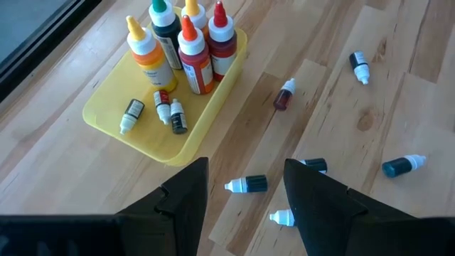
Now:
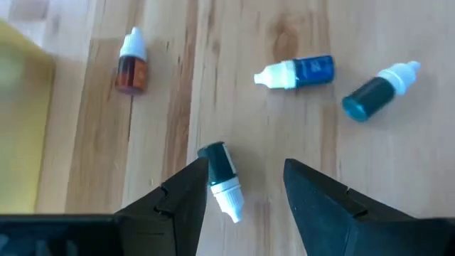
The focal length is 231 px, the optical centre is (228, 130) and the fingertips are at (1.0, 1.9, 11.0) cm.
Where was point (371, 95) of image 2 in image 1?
[399, 165]
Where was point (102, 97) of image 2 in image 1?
[259, 102]
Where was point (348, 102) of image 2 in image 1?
[386, 165]
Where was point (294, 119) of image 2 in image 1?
[356, 160]
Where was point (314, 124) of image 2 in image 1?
[365, 168]
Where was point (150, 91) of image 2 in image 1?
[286, 111]
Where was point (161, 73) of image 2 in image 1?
[295, 105]
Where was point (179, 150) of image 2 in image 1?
[291, 147]
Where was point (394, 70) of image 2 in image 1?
[413, 157]
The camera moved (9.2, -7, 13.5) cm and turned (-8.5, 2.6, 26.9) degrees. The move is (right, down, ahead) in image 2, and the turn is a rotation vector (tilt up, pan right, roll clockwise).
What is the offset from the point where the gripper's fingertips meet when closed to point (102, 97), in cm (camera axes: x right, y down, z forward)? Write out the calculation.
In image 1: (259, 102)
Lens distortion: small
Corrected for the turn = (259, 102) rotated by (8.5, -2.6, -26.9) degrees = (225, 59)
Disparity in x = 225 - 102 = 123 px
Pixels from centre = 225 - 228 = -3 px
Depth = (focal length · move right - pixels from centre · move ahead) / disparity = (231 · 9.2 - (-3) · 13.5) / 123 = (2125.2 - (-40.5)) / 123 = 2165.7 / 123 = 17.6 cm
Right of the camera = (x - centre x) · depth / focal length = (102 - 228) · 17.6 / 231 = -9.6 cm
Down from the camera = (y - centre y) · depth / focal length = (97 - 130) · 17.6 / 231 = -2.5 cm
Offset = (right, down, depth) - fingertips = (-9.6, -2.5, 17.6) - (1.0, 1.9, 11.0) = (-10.6, -4.4, 6.6) cm
Would the fingertips close on that exact spot? no
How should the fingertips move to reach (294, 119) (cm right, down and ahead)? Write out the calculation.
In image 1: (356, 160)
Lens distortion: small
Corrected for the turn = (356, 160) rotated by (8.5, -2.6, -26.9) degrees = (336, 69)
Disparity in y = 69 - 119 = -50 px
Pixels from centre = 69 - 130 = -61 px
Depth = (focal length · move down - pixels from centre · move ahead) / disparity = (231 · (-7) - (-61) · 13.5) / (-50) = (-1617 - (-823.5)) / (-50) = -793.5 / (-50) = 15.9 cm
Right of the camera = (x - centre x) · depth / focal length = (294 - 228) · 15.9 / 231 = 4.5 cm
Down from the camera = (y - centre y) · depth / focal length = (119 - 130) · 15.9 / 231 = -0.8 cm
Offset = (right, down, depth) - fingertips = (4.5, -0.8, 15.9) - (1.0, 1.9, 11.0) = (3.5, -2.7, 4.9) cm
Would the fingertips close on that exact spot? no
